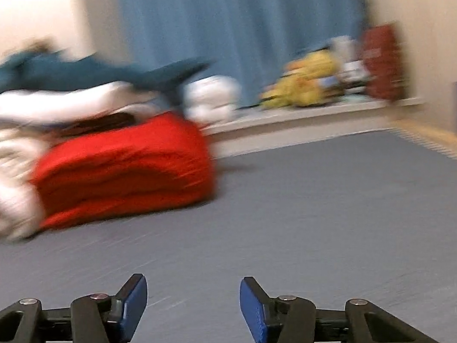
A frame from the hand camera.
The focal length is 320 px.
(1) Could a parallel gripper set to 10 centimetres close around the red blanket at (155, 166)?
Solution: nope
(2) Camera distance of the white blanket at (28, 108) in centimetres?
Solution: 99.6 centimetres
